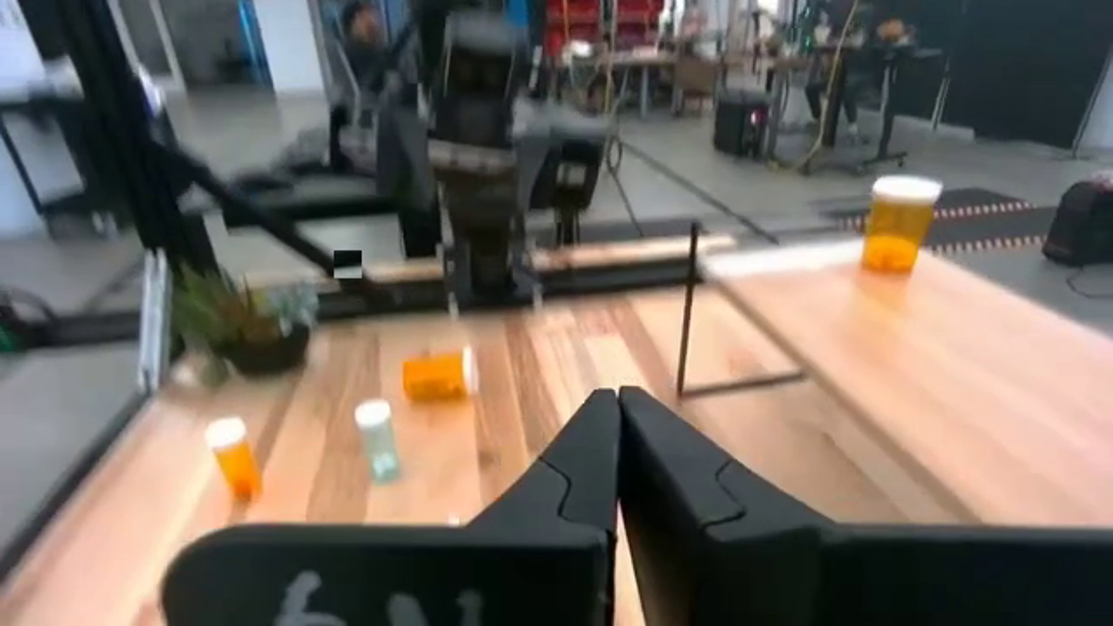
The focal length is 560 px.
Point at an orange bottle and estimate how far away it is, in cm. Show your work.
Pixel: (442, 374)
Edge pixels: (404, 384), (476, 370)
Span in pixels = sqrt((476 - 404)**2 + (384 - 370)**2) = 73 px
Physical span ~ 7.5 cm
Depth = focal length * physical span / span in pixels = 560 * 7.5 / 73 = 57.5 cm
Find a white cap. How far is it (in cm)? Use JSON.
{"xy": [226, 432], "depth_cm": 43.1}
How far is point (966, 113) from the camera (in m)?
4.672
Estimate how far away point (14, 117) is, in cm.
296.7
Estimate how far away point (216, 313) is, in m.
0.536
